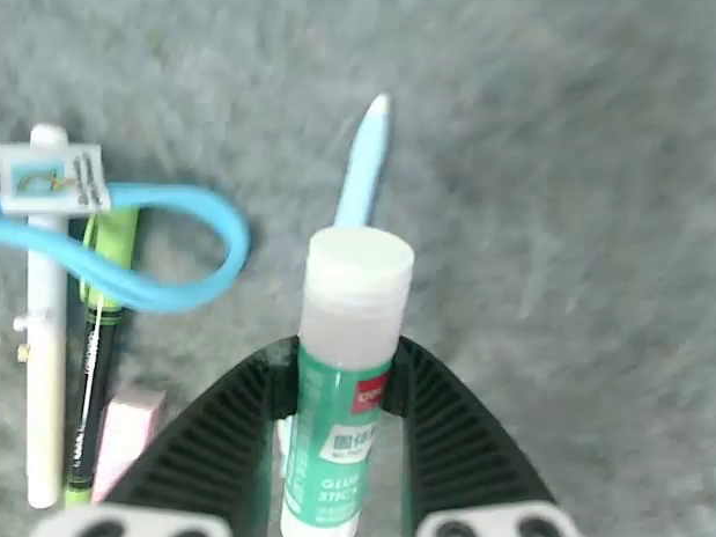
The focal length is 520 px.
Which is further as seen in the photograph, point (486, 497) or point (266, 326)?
point (266, 326)

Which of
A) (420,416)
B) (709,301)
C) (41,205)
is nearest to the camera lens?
(420,416)

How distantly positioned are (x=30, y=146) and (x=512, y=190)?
0.548ft

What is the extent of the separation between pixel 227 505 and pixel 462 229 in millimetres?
137

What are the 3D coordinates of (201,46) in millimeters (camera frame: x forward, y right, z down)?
(182, -54, -76)

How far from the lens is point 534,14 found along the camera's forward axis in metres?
0.177

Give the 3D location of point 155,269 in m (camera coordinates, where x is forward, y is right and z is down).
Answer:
(0.198, -0.076, 0.000)

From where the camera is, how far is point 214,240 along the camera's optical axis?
0.643 ft

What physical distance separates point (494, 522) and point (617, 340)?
0.153 meters

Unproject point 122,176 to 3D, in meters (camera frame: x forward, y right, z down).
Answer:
(0.192, -0.085, -0.033)

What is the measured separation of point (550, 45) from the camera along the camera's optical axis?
17.9cm

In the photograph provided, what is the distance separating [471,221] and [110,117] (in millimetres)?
134

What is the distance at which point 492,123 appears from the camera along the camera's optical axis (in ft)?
0.606

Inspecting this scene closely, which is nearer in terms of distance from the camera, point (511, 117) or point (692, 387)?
point (511, 117)

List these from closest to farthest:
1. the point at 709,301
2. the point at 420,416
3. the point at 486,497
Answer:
the point at 486,497, the point at 420,416, the point at 709,301

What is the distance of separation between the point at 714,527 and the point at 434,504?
0.214 m

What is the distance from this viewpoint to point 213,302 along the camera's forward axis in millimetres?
201

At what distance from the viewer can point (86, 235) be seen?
0.185m

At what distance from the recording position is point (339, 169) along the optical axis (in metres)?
0.190

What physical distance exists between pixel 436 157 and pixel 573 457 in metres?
0.134

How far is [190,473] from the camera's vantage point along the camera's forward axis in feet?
0.278

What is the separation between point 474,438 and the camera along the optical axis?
93mm

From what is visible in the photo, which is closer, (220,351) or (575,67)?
(575,67)
